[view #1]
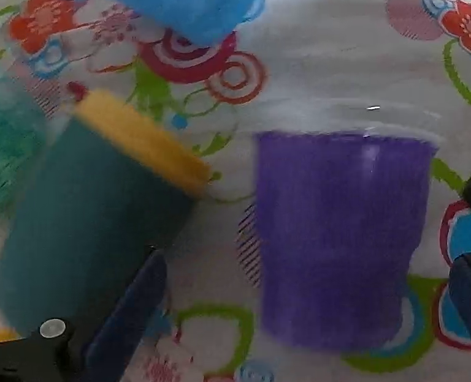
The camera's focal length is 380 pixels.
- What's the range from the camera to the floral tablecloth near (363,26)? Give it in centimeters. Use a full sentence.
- From the look of it, the floral tablecloth near (363,26) is 18.0 cm from the camera.
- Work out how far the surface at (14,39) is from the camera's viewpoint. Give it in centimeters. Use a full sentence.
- From the viewpoint of this photo, the surface at (14,39) is 22.2 cm away.
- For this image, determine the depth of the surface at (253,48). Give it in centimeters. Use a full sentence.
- The range from the camera to the surface at (253,48) is 18.8 cm.
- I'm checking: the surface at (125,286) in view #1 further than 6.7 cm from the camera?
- yes
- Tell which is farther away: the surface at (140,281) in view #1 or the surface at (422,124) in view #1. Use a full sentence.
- Of the surface at (140,281) in view #1 and the surface at (422,124) in view #1, the more distant from the viewpoint is the surface at (422,124) in view #1.
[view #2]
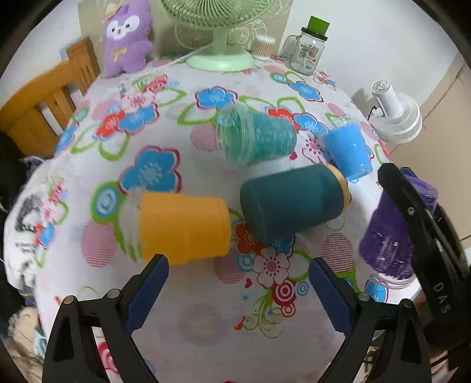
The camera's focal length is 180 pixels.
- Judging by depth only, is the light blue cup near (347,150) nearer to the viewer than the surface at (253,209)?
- no
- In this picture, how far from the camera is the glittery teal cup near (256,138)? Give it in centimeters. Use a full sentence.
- The distance from the camera to the glittery teal cup near (256,138) is 17.2 cm.
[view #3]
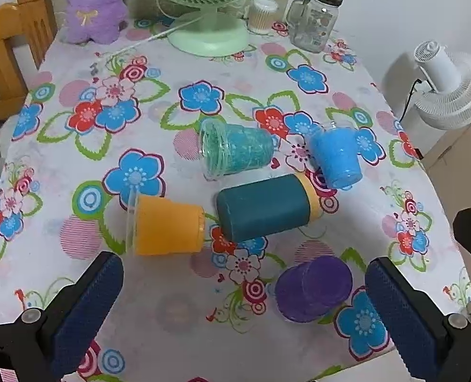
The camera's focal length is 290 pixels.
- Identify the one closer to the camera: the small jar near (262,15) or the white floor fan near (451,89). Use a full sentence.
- Checking the small jar near (262,15) against the white floor fan near (451,89), the one with less depth is the small jar.
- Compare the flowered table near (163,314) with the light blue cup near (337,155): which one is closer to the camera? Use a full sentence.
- Between the flowered table near (163,314) and the light blue cup near (337,155), the lens is nearest to the flowered table.
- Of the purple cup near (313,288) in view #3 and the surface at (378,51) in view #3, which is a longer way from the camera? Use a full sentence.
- Between the purple cup near (313,288) in view #3 and the surface at (378,51) in view #3, the greater distance from the camera belongs to the surface at (378,51) in view #3.
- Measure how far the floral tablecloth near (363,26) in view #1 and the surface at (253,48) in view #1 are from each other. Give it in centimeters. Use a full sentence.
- Measured in 3D, the distance from the floral tablecloth near (363,26) in view #1 to the surface at (253,48) in view #1 is 6.1 cm.
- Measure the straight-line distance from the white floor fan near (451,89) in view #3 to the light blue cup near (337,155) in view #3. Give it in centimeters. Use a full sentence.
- In the real scene, the white floor fan near (451,89) in view #3 and the light blue cup near (337,155) in view #3 are separated by 62.8 cm, point to point.
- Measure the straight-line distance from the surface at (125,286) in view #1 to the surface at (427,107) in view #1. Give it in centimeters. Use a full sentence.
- distance from the surface at (125,286) in view #1 to the surface at (427,107) in view #1 is roughly 15.8 cm
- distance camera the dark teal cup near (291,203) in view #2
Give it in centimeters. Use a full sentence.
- The photo places the dark teal cup near (291,203) in view #2 at a depth of 15.3 cm.
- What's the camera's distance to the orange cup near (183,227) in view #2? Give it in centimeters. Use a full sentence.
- The camera is separated from the orange cup near (183,227) in view #2 by 12.5 cm.
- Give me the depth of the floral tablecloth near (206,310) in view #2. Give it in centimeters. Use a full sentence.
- From the lens, the floral tablecloth near (206,310) in view #2 is about 15.5 cm away.
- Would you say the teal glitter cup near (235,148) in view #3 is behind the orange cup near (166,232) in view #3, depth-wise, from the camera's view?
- yes
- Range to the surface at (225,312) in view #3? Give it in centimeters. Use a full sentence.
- The surface at (225,312) in view #3 is at a depth of 30.4 cm.
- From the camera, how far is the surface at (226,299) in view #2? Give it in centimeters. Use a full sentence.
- The surface at (226,299) in view #2 has a depth from the camera of 16.2 cm.
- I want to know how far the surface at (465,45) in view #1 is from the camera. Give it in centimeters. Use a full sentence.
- The camera depth at the surface at (465,45) in view #1 is 16.8 cm.
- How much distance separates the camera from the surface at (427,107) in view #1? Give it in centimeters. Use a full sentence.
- The surface at (427,107) in view #1 sits 16.7 cm from the camera.
